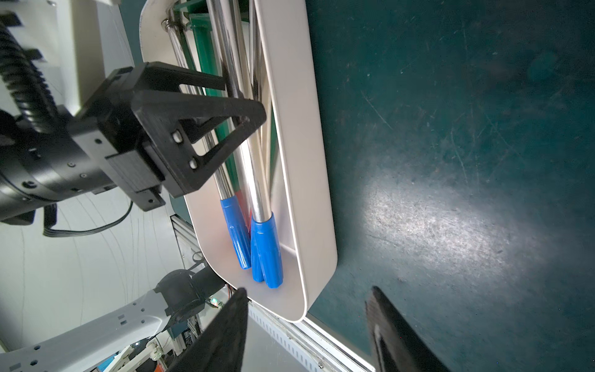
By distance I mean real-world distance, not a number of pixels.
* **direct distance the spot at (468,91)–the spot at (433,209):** 3.6 inches.
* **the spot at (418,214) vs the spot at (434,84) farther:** The spot at (418,214).
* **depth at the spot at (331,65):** 8.3 inches.
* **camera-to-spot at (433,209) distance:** 7.4 inches.
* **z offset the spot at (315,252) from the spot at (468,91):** 2.7 inches.
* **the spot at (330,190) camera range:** 10.0 inches.
